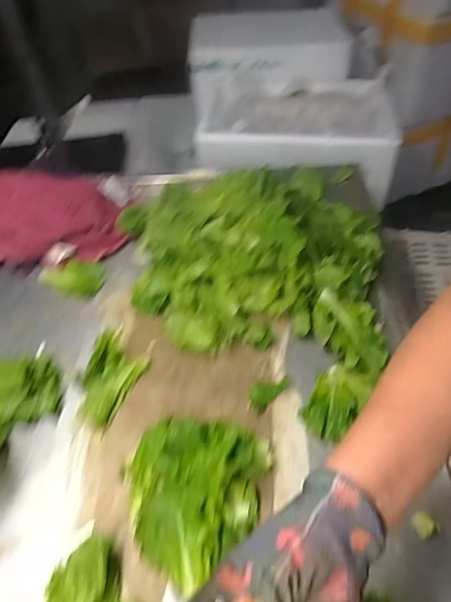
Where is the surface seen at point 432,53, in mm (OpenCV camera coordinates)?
(604, -723, 1179)

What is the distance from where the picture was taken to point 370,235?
1.923 feet

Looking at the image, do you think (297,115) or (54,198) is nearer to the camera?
(54,198)

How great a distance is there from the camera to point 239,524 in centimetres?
42.0

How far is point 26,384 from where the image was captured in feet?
1.660

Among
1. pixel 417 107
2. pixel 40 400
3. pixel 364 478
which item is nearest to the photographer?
pixel 364 478

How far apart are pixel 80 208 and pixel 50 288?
0.121 metres

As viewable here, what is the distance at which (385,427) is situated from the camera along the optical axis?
0.977ft

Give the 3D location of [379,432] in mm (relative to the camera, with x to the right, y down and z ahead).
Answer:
(104, 87, 295)

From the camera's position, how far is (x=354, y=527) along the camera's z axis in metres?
0.260

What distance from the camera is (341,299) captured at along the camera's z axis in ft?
1.798

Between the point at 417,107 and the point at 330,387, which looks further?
the point at 417,107

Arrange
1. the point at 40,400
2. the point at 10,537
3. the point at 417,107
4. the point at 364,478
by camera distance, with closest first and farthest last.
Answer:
the point at 364,478, the point at 10,537, the point at 40,400, the point at 417,107

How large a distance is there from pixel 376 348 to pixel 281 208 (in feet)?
0.752

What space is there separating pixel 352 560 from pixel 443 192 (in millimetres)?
1866

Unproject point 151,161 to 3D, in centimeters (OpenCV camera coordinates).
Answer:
(-23.4, -44.7, 138.1)

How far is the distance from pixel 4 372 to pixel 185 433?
21.4 centimetres

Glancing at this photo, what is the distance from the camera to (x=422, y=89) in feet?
4.252

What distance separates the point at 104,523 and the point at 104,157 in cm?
107.7

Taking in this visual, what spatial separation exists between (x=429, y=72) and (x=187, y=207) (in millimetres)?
1031

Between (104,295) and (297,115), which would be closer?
(104,295)

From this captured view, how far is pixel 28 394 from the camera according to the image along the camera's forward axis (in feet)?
1.658

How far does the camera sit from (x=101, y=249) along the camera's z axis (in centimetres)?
66.5
